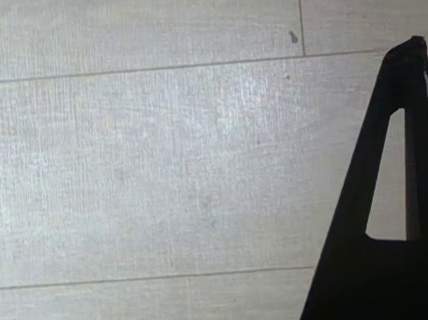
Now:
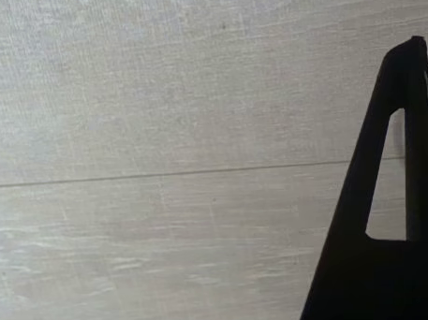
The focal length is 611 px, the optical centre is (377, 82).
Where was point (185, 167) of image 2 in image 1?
[213, 268]
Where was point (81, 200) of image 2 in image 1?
[116, 300]
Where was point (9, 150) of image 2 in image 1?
[64, 249]
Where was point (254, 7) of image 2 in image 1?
[283, 126]
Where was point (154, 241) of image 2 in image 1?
out of view
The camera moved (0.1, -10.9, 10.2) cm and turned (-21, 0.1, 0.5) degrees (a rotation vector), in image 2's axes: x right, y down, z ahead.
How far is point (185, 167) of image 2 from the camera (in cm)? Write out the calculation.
Match in image 1: (213, 268)
Lens distortion: small
Without the rotation = (213, 268) rotated by (21, -0.1, -0.5) degrees = (219, 40)
Parallax in y = 40 − 167 = -127 px
Pixels from centre = 40 − 82 = -42 px
Depth = (focal length × move down − pixels from centre × move ahead) ÷ parallax = (611 × (-10.9) − (-42) × 10.2) ÷ (-127) = (-6659.9 − (-428.4)) ÷ (-127) = -6231.5 ÷ (-127) = 49.1 cm
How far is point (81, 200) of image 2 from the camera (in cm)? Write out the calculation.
Match in image 1: (116, 300)
Lens distortion: small
Without the rotation = (116, 300) rotated by (21, -0.1, -0.5) degrees = (131, 70)
Parallax in y = 70 − 200 = -130 px
Pixels from centre = 70 − 82 = -12 px
Depth = (focal length × move down − pixels from centre × move ahead) ÷ parallax = (611 × (-10.9) − (-12) × 10.2) ÷ (-130) = (-6659.9 − (-122.4)) ÷ (-130) = -6537.5 ÷ (-130) = 50.3 cm
